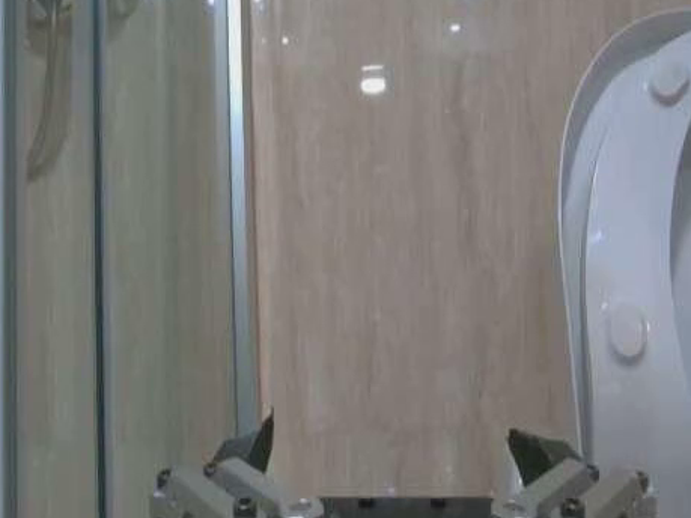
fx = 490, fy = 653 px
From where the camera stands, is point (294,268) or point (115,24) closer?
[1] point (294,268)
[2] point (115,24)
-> 2
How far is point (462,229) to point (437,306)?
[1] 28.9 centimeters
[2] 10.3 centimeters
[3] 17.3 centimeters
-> 2
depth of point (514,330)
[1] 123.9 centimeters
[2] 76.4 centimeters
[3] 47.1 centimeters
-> 2
